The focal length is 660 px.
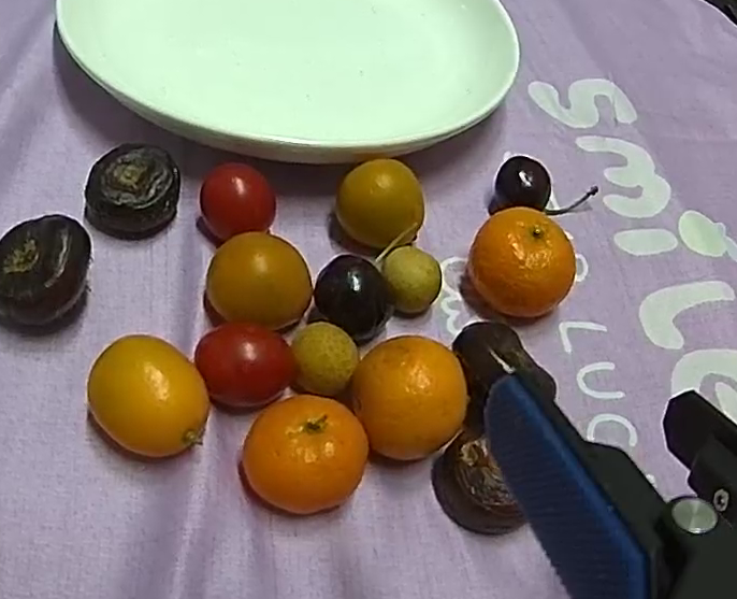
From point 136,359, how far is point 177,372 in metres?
0.013

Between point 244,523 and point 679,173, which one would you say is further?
point 679,173

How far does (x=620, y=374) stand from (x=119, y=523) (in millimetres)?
200

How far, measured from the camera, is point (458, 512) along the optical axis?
21.2 cm

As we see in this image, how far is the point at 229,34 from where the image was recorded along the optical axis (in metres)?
0.339

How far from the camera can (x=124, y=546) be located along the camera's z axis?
0.183 metres

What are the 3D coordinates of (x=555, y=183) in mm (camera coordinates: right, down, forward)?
(98, -56, 329)

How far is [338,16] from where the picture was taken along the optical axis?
1.214 ft

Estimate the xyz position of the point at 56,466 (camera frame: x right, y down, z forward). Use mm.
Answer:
(-97, 57, 192)

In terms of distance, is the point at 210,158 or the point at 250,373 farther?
the point at 210,158

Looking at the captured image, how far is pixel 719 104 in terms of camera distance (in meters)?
0.411

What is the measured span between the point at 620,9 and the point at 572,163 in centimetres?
21.8

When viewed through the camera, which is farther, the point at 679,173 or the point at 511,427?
the point at 679,173

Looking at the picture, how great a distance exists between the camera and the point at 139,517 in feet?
0.622

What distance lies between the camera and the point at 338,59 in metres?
0.344

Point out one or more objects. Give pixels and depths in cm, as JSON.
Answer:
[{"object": "white plate", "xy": [287, 32], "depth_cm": 35.1}]

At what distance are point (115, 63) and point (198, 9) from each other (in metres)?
0.077

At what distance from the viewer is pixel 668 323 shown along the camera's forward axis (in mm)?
288
